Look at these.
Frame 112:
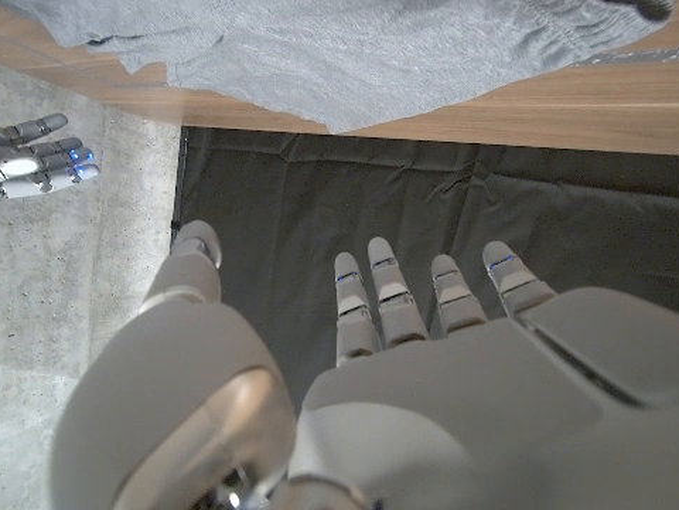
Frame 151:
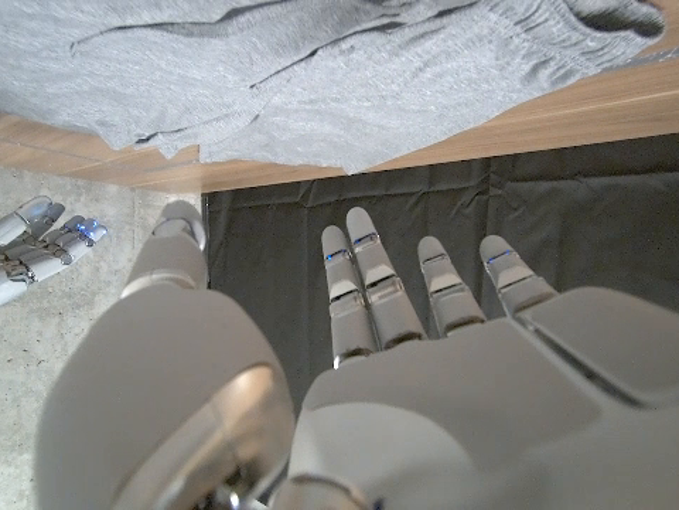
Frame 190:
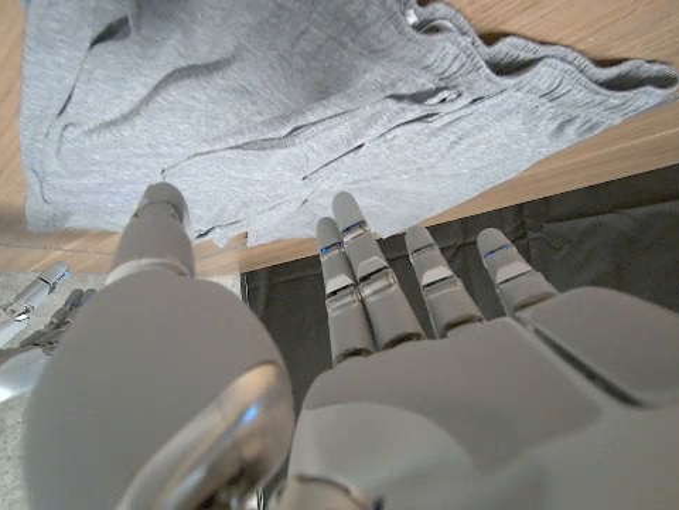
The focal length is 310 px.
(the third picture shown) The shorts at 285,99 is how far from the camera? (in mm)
244 millimeters
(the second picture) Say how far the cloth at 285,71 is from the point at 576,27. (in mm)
206 millimeters
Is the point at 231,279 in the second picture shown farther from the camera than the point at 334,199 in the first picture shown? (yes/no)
Yes
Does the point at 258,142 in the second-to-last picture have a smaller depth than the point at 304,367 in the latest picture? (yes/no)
Yes
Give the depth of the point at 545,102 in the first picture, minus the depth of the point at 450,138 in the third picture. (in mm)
75 millimeters
